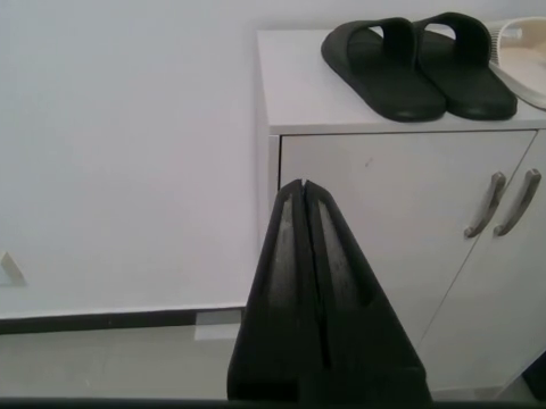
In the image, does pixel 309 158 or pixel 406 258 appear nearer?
pixel 309 158

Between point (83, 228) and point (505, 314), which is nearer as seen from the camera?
point (505, 314)

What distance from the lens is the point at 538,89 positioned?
351 millimetres

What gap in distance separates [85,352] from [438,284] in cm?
81.0

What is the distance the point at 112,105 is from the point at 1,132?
7.16 inches

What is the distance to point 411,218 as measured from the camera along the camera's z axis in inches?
15.53

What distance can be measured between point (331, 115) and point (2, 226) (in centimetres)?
67.9

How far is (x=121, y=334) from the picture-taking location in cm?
90.9

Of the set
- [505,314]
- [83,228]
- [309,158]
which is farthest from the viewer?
[83,228]

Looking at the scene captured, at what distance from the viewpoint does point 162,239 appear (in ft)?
2.430

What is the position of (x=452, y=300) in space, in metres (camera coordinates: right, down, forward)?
(0.247, 0.133, 0.511)

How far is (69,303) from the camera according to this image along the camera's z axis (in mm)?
848

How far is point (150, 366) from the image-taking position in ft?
2.836

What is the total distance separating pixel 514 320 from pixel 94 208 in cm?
72.7

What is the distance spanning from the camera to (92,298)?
2.770ft

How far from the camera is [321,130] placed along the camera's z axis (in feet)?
1.009

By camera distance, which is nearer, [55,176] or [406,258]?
[406,258]

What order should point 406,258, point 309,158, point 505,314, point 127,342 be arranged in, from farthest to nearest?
point 127,342, point 505,314, point 406,258, point 309,158

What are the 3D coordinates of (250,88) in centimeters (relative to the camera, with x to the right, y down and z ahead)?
(-3.5, -17.6, 56.1)

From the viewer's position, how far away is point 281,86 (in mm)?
350

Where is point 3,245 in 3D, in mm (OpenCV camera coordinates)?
(-527, 81, 718)

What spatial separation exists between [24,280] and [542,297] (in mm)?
952

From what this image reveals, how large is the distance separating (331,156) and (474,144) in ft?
0.444
